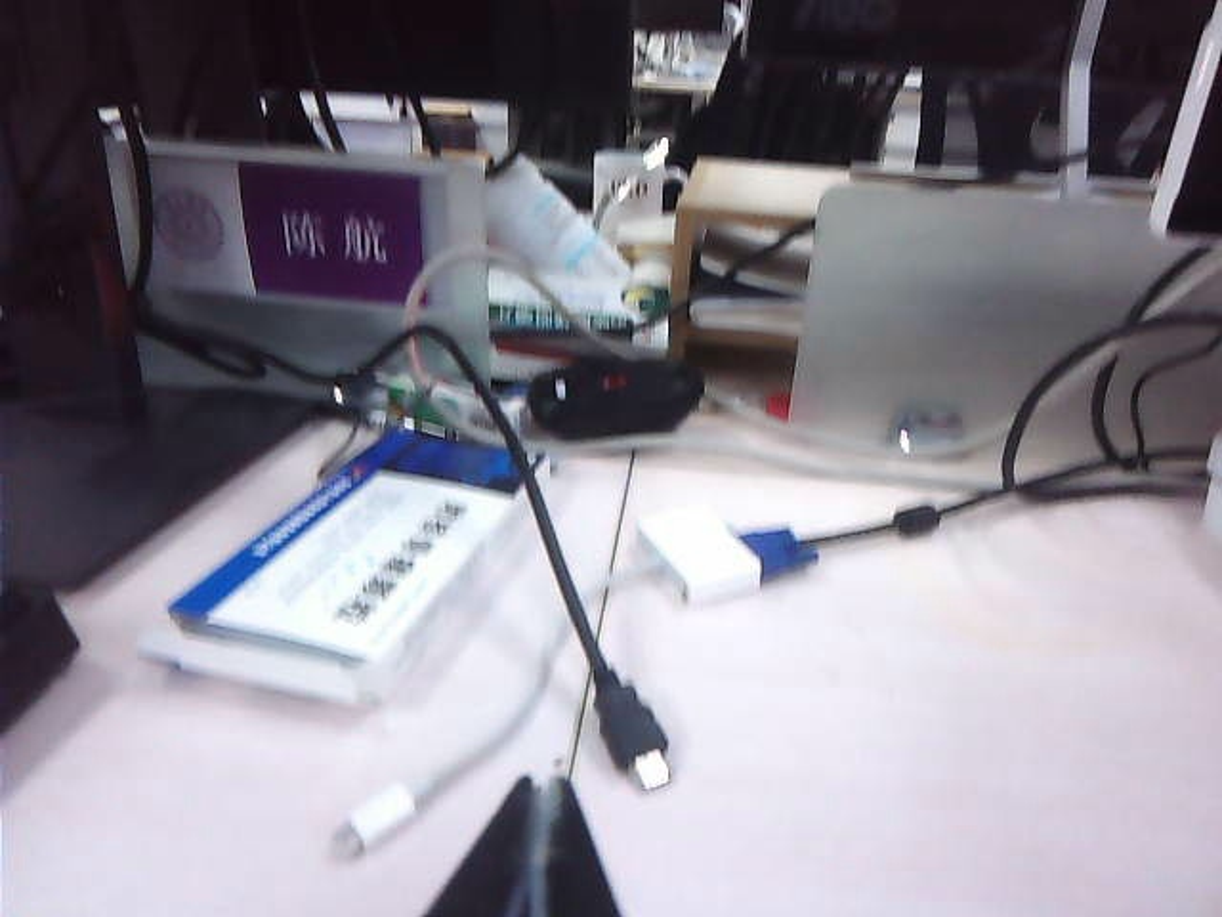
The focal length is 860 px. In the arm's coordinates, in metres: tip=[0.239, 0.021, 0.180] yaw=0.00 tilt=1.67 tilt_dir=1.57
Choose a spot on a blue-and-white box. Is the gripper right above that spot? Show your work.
Blue-and-white box: pixel (354, 562)
Where the gripper would land: below the image
Gap right in the image ≈ -0.112 m
Gap up in the image ≈ 0.267 m
Image right, in the arm's axes = (cos(yaw), sin(yaw)) = (cos(0.00), sin(0.00)) = (1.000, 0.000)
Image up, in the arm's axes = (-sin(yaw), cos(yaw)) = (0.000, 1.000)
Move = gap right × image right + gap up × image up = -0.112 × (1.000, 0.000) + 0.267 × (0.000, 1.000) = (-0.112, 0.267) m
New position = tip + move = (0.239, 0.021) + (-0.112, 0.267) = (0.127, 0.288) m
Length of the move = √((-0.112)² + 0.267²) = 0.290 m
Lined up (within 0.02 m)? 0.290 ≥ 0.02, so no
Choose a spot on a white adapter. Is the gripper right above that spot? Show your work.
White adapter: pixel (701, 551)
Where the gripper would land: below the image
Gap right in the image ≈ 0.047 m
Gap up in the image ≈ 0.298 m
Image right, in the arm's axes = (cos(yaw), sin(yaw)) = (cos(0.00), sin(0.00)) = (1.000, 0.000)
Image up, in the arm's axes = (-sin(yaw), cos(yaw)) = (0.000, 1.000)
Move = gap right × image right + gap up × image up = 0.047 × (1.000, 0.000) + 0.298 × (0.000, 1.000) = (0.047, 0.298) m
New position = tip + move = (0.239, 0.021) + (0.047, 0.298) = (0.286, 0.319) m
Length of the move = √(0.047² + 0.298²) = 0.302 m
Lined up (within 0.02 m)? 0.302 ≥ 0.02, so no
